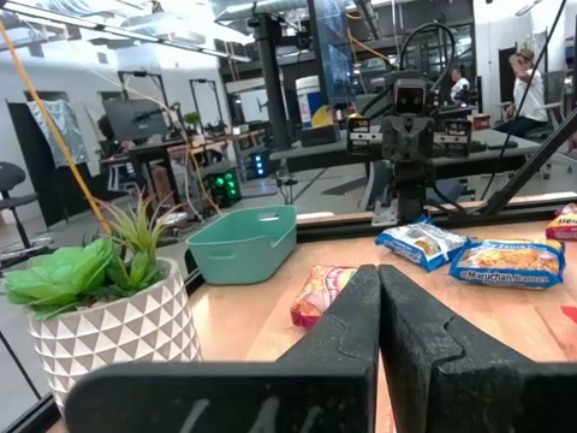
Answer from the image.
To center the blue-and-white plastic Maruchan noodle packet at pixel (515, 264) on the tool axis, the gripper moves 0.198 meters right and 0.159 meters down.
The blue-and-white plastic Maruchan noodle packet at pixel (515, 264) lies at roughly 0.479 meters from the camera.
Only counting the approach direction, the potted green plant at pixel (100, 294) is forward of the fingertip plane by 0.191 meters.
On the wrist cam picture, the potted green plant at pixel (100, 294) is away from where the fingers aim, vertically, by 0.116 meters down.
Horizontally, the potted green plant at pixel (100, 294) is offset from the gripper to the left.
